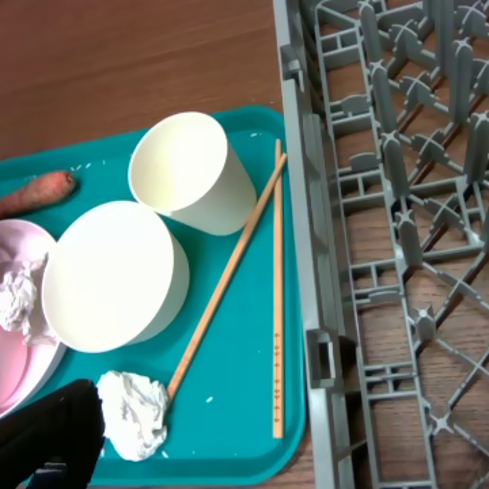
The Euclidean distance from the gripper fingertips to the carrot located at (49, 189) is four hundred fifteen millimetres.
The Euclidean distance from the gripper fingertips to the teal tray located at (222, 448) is two hundred sixty-one millimetres.
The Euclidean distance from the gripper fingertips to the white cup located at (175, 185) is two hundred eighty-two millimetres.
